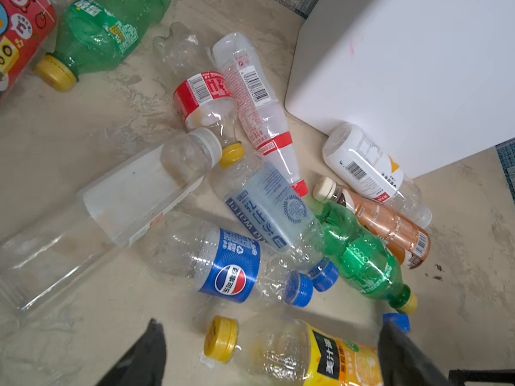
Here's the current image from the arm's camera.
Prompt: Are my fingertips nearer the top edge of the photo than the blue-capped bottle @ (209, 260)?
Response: No

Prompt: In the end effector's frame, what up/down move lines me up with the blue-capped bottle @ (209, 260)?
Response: 79 millimetres down

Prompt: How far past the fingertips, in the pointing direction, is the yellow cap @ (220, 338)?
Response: 87 millimetres

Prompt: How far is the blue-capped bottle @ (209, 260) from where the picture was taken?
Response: 236 millimetres

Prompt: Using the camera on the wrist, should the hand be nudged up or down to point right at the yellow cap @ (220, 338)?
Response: Down

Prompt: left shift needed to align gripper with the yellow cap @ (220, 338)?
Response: Yes

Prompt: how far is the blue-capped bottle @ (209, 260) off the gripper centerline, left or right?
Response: 54 millimetres left

